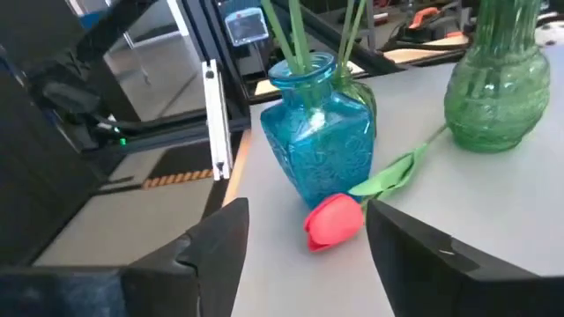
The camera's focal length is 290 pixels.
### With x increasing to the right across the image, is the x-coordinate of the small green vase near <496, 98> less than that of the blue vase near <318, 126>?
No

### To carry something from the small green vase near <496, 98> over to the blue vase near <318, 126>, which direction in the camera image does the arm travel, right or left?
Left

